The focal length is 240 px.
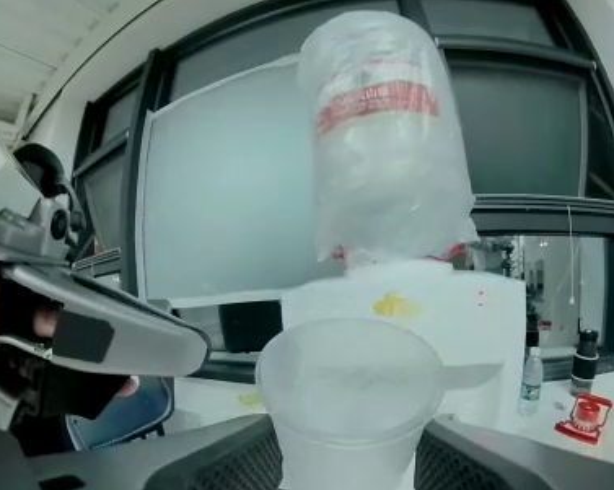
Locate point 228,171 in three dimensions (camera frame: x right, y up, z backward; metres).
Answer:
(-0.392, 0.372, -1.264)

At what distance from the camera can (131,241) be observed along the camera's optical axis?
55.15 inches

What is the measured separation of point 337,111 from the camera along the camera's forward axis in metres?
0.367

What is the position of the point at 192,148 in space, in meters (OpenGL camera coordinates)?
(-0.639, 0.549, -1.374)

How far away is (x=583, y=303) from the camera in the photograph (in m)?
0.802

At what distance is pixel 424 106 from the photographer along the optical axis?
32.1cm

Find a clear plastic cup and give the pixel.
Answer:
(349, 422)

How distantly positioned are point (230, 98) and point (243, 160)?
416mm

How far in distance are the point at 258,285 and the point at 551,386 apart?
1.343 meters

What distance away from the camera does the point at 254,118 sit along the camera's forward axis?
1246mm

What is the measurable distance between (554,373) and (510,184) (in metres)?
0.864

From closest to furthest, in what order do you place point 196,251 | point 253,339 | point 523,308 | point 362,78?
point 523,308 → point 362,78 → point 196,251 → point 253,339

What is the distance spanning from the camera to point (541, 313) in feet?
3.241

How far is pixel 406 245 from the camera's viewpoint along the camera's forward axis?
339 millimetres

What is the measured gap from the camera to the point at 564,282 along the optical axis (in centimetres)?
92.1

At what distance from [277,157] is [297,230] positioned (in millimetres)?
365

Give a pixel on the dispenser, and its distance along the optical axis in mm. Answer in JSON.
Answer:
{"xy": [406, 308], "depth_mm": 248}

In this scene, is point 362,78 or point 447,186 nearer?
point 447,186

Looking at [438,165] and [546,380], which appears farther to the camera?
[546,380]
